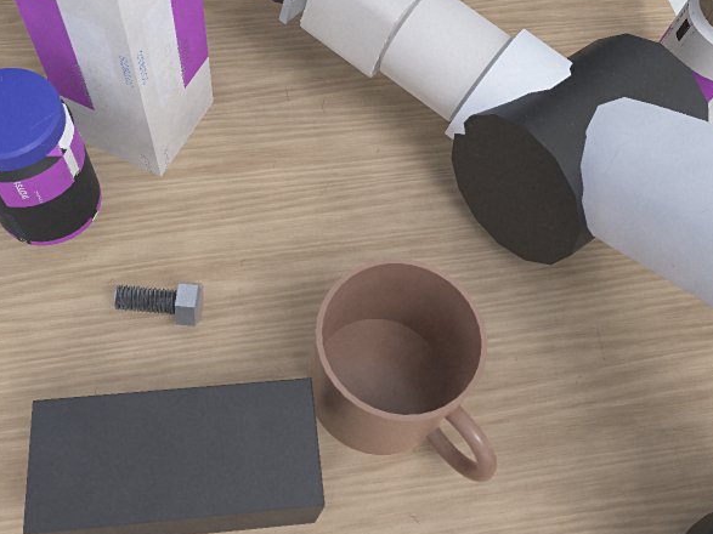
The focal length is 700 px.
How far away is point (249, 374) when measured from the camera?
16.57 inches

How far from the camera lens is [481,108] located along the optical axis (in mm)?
414

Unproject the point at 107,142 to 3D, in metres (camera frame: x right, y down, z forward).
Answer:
(-0.170, -0.085, 0.463)

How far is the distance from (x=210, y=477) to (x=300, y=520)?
0.070 m

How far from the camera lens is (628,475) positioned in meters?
0.422

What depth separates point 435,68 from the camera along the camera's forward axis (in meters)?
0.421

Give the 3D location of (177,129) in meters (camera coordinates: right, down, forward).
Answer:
(-0.121, -0.094, 0.466)

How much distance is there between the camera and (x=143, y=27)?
366 mm

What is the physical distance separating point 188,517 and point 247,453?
0.038 meters

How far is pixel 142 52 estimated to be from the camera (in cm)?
37.7

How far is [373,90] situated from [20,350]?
307mm

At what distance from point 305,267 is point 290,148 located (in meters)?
0.095

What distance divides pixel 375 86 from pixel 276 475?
31.5 cm

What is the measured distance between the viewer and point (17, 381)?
402 millimetres

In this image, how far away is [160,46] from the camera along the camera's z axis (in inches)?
15.50

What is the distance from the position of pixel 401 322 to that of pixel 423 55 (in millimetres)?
163

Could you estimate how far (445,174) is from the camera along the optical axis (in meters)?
0.501

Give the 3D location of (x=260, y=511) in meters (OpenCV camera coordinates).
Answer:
(-0.044, 0.111, 0.316)
